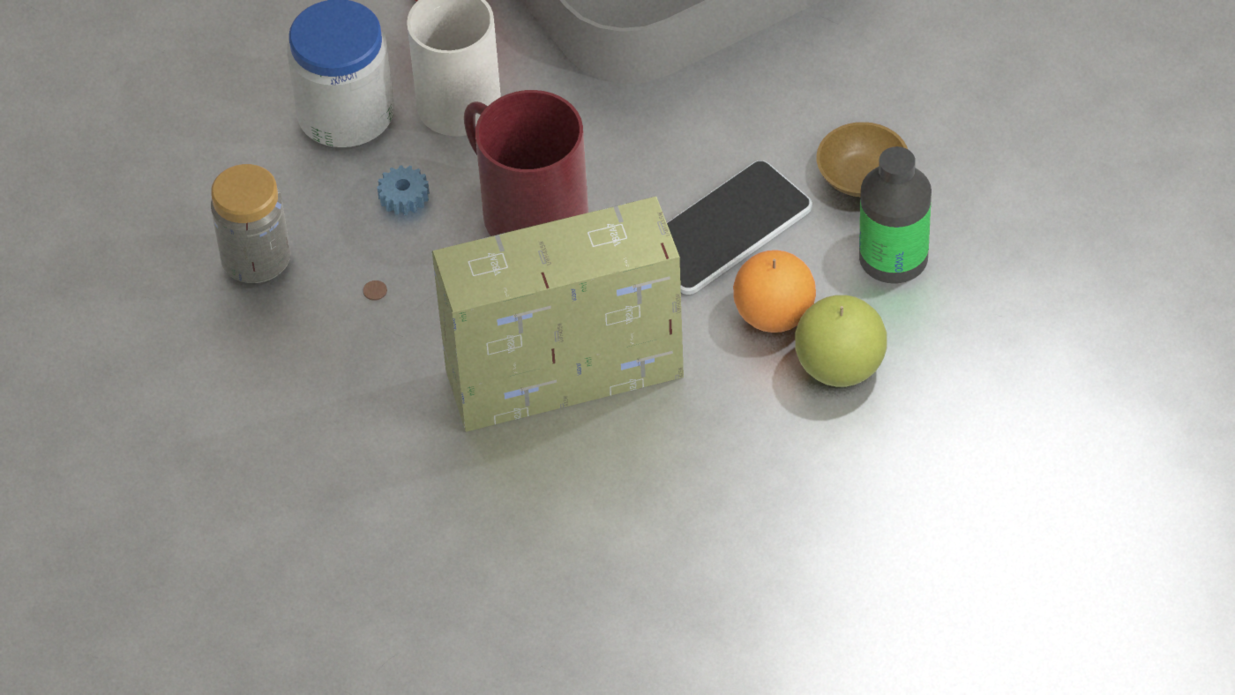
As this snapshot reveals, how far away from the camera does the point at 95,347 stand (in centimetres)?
324.7

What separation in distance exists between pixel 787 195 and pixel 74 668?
29.20 inches

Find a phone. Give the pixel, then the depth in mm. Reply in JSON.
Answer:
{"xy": [734, 222], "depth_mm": 3294}

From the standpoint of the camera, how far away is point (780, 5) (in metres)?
3.426

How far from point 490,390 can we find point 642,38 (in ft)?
1.289

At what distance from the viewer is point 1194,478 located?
3.127m

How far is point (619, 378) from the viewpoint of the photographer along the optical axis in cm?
318.2

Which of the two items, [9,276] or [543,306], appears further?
[9,276]

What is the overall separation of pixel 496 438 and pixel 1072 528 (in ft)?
1.571

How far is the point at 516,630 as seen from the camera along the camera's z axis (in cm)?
306.1

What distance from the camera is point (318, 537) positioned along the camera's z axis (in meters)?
3.122

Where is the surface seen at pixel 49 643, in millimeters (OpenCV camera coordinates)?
(-454, 237, 3069)

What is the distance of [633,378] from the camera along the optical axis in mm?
3188

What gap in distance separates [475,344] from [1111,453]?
0.530 metres

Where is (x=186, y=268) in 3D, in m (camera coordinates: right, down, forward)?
(-0.370, -0.068, 3.295)

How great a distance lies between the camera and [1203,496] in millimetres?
3116

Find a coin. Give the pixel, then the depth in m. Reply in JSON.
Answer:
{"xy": [375, 290], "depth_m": 3.271}

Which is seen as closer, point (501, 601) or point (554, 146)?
point (501, 601)
